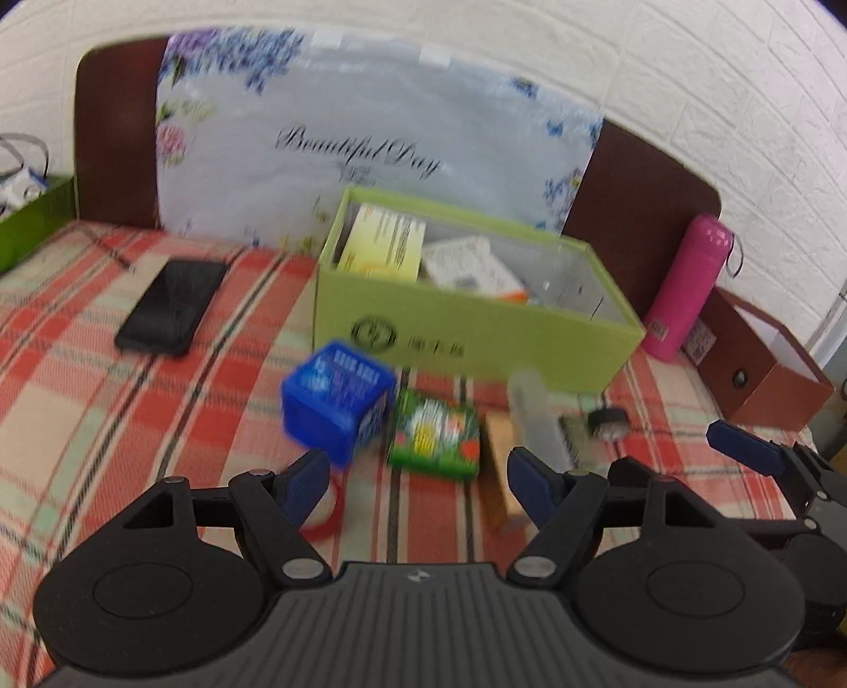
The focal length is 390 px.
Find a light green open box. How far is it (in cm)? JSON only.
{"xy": [477, 323], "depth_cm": 29.3}
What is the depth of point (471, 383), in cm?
33.5
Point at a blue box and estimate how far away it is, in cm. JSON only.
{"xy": [339, 397], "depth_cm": 22.3}
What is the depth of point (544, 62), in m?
0.307
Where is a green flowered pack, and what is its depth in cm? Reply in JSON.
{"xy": [434, 434], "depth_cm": 26.3}
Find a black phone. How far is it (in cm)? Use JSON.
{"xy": [172, 305], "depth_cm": 30.3}
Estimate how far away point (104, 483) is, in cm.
18.4
